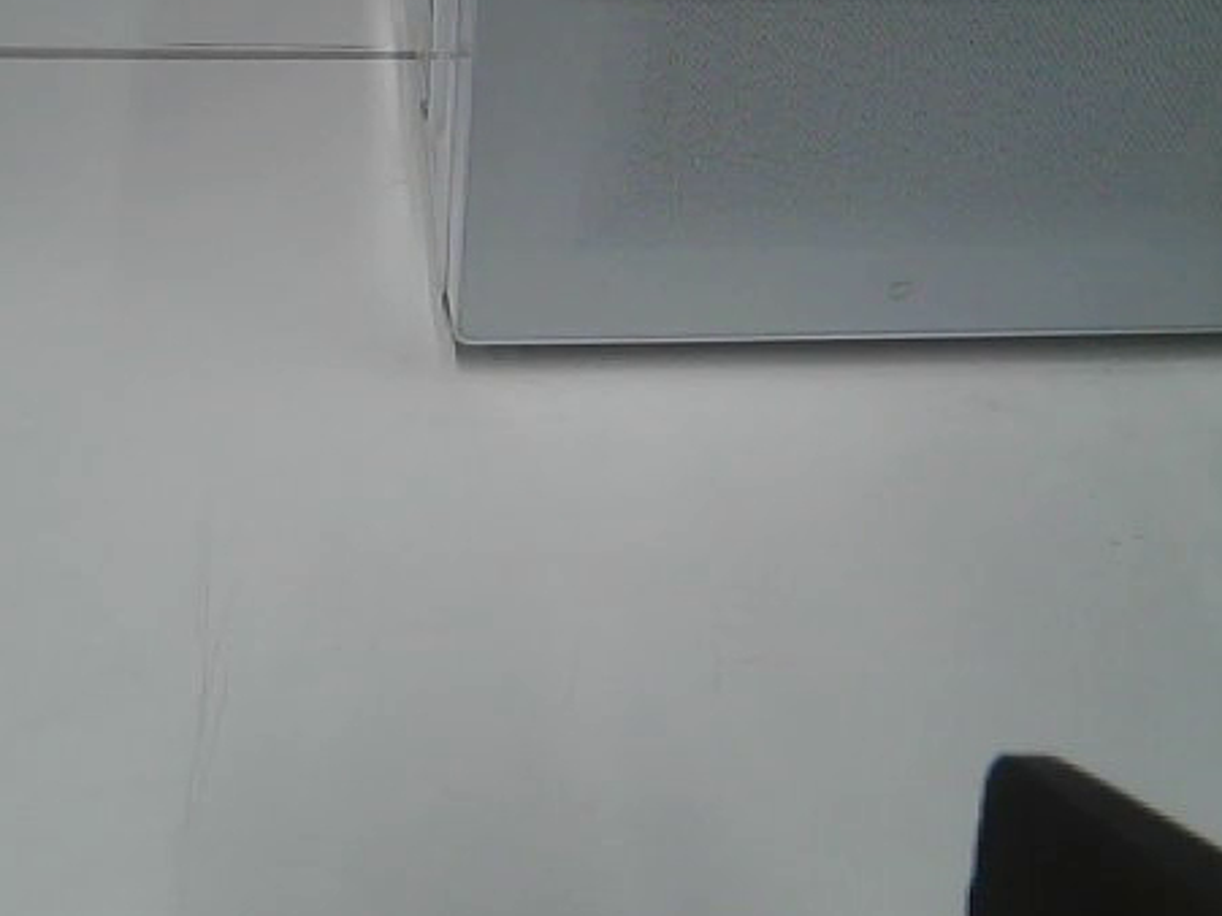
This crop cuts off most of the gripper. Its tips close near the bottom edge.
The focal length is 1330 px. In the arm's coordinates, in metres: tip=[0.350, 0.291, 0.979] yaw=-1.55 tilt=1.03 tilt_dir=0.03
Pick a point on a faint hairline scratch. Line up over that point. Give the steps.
Faint hairline scratch: pixel (209, 678)
Going straight down, the gripper lands: below the image
Offset right in the image ≈ -0.070 m
Offset up in the image ≈ 0.183 m
Image right, in the arm's axes = (cos(yaw), sin(yaw)) = (cos(-1.55), sin(-1.55)) = (0.021, -1.000)
Image up, in the arm's axes = (-sin(yaw), cos(yaw)) = (1.000, 0.021)
Move = offset right · image right + offset up · image up = -0.070 · (0.021, -1.000) + 0.183 · (1.000, 0.021) = (0.182, 0.074) m
Target = tip + move = (0.350, 0.291) + (0.182, 0.074) = (0.532, 0.365) m
Length of the move = √(0.182² + 0.074²) = 0.196 m
Lined up already (within 0.02 m)? 0.196 ≥ 0.02, so no
